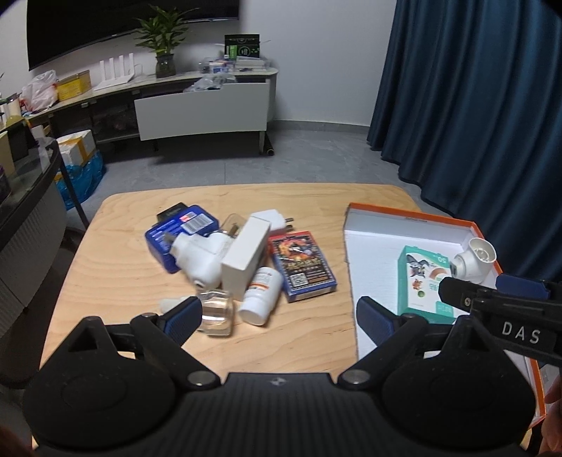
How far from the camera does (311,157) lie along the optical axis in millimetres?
1367

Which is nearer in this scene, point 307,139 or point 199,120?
point 199,120

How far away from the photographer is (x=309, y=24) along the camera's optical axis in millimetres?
1103

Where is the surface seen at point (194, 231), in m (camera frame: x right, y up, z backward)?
(-0.105, 0.011, -0.305)

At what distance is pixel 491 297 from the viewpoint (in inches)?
4.03

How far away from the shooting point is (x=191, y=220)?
31.9 centimetres

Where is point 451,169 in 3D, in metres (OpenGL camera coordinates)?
(0.779, 0.323, -0.984)

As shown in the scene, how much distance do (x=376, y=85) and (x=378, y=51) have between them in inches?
9.79

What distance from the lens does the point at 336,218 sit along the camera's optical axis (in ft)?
1.292

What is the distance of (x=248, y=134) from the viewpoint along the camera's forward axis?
151.2 centimetres

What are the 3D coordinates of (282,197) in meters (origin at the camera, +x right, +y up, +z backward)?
(0.001, 0.069, -0.422)

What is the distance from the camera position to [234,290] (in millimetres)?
266

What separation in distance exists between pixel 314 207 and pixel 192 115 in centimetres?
88.3

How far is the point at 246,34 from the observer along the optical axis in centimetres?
105.2

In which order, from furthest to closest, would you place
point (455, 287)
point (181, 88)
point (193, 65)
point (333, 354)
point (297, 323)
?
1. point (193, 65)
2. point (181, 88)
3. point (297, 323)
4. point (333, 354)
5. point (455, 287)

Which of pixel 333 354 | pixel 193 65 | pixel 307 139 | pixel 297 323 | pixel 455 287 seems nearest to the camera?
pixel 455 287

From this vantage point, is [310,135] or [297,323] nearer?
[297,323]

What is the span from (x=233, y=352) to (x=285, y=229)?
16.9cm

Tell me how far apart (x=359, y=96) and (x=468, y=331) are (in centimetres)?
178.3

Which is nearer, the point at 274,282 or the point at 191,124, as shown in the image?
the point at 274,282

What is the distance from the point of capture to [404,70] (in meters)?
1.076

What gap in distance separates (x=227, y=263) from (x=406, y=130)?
4.569 feet

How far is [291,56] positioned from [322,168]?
0.726 metres
